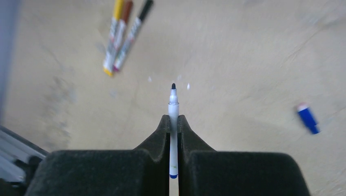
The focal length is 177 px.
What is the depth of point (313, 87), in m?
0.225
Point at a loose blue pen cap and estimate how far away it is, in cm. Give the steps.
Position in the image: (308, 119)
Opposite edges: (299, 104), (316, 133)
Size in the image = √((316 - 299)² + (133 - 104)²) = 34 px
Physical size ≈ 4.1 cm
Distance from the camera = focal length × physical size / size in the image = 177 × 4.1 / 34 = 21.3 cm
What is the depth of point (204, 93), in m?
0.275
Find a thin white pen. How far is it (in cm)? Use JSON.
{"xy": [173, 107], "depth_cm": 13.0}
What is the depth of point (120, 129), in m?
0.332
